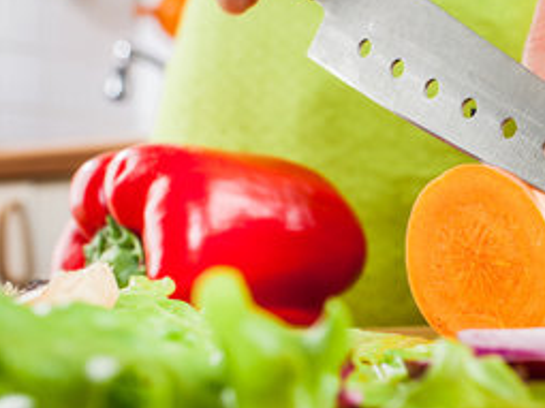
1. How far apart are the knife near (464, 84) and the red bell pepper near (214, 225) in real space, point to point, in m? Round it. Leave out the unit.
0.15
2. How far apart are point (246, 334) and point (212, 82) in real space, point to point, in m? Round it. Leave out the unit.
0.35
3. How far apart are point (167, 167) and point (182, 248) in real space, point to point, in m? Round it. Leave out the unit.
0.03
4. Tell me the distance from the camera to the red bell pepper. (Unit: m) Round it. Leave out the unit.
0.56
